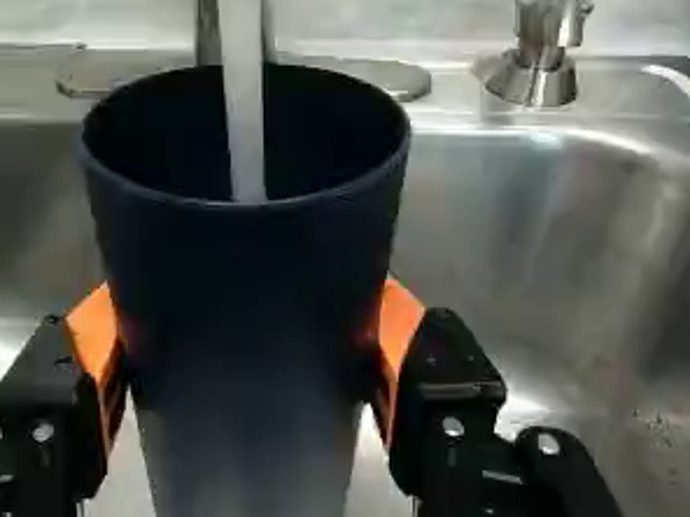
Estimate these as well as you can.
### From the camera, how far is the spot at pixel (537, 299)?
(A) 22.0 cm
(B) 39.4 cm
(B) 39.4 cm

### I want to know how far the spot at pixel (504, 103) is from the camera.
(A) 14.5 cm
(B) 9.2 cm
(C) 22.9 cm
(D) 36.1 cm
(D) 36.1 cm

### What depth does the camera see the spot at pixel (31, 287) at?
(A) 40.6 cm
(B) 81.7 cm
(A) 40.6 cm

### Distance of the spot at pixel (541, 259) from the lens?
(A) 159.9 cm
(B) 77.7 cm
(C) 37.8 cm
(C) 37.8 cm

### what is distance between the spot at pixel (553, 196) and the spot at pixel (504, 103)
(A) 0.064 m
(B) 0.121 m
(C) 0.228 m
(A) 0.064 m

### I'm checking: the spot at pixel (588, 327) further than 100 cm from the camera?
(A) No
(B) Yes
(A) No

